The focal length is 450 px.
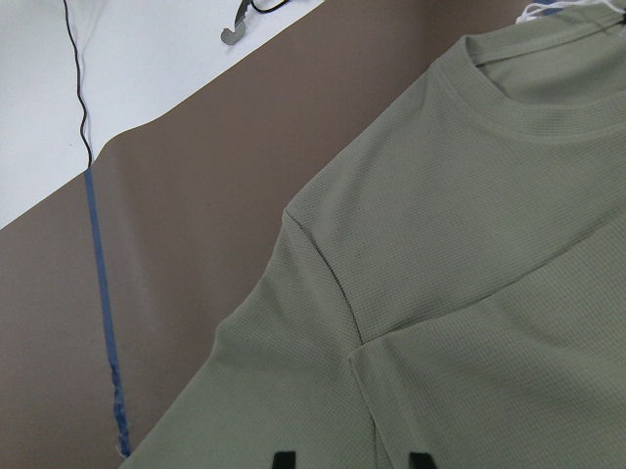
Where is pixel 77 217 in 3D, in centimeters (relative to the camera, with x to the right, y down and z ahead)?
(-22.8, -1.5, 43.5)

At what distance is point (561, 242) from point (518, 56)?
0.126 m

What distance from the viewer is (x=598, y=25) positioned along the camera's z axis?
0.896ft

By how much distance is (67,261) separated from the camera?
0.424 meters

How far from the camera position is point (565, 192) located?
253mm

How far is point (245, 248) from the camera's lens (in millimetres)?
340

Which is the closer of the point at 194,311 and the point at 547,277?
the point at 547,277

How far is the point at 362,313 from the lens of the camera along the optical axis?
285 mm

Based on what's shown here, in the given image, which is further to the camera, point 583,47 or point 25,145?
point 25,145

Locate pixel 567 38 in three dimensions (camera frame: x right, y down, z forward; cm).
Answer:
(15.7, -12.1, 27.9)

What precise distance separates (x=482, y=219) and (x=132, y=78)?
55.6cm

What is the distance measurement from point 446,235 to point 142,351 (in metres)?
0.246

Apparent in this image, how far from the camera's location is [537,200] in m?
0.258

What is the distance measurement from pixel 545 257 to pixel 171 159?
0.307 meters

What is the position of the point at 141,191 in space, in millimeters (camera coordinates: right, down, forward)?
(-156, -38, 407)

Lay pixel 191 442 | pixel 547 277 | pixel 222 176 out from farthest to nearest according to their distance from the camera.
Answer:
pixel 222 176, pixel 191 442, pixel 547 277

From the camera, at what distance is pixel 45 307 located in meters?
0.418

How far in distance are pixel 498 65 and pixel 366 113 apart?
9.2 centimetres

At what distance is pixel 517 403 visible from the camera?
0.231 m

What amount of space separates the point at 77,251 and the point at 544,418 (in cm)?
39.6

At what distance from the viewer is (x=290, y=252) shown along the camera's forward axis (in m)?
0.321

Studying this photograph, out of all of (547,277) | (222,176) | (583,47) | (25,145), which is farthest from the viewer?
(25,145)
